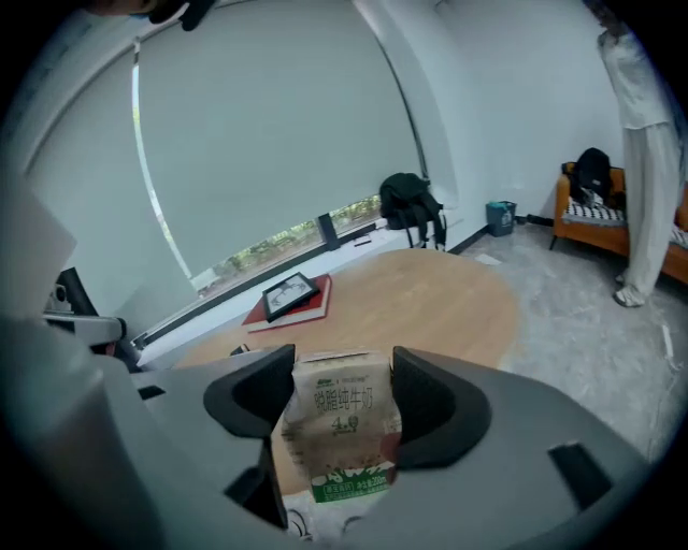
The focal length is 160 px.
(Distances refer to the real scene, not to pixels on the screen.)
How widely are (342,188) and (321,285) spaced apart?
67.8cm

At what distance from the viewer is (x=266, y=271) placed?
92.2cm

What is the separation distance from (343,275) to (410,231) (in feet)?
1.841

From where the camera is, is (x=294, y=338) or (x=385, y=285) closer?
(x=294, y=338)

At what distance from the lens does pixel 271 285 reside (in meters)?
0.839

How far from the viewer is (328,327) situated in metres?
0.342

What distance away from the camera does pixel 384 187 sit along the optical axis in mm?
925

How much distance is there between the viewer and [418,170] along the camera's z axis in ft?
3.493

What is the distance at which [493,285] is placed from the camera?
0.268 metres

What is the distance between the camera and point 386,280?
423 millimetres

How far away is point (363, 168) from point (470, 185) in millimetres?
859

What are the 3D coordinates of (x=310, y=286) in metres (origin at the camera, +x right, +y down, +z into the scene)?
(-0.097, 0.045, 0.433)

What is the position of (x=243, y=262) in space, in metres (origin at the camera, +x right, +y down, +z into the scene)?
(-0.652, -0.044, 0.936)

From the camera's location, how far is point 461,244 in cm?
114.0

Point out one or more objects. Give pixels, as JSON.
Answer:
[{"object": "small brown milk carton", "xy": [341, 436]}]

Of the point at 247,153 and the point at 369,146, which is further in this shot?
the point at 369,146

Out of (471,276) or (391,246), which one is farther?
(391,246)

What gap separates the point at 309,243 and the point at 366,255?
1.477ft
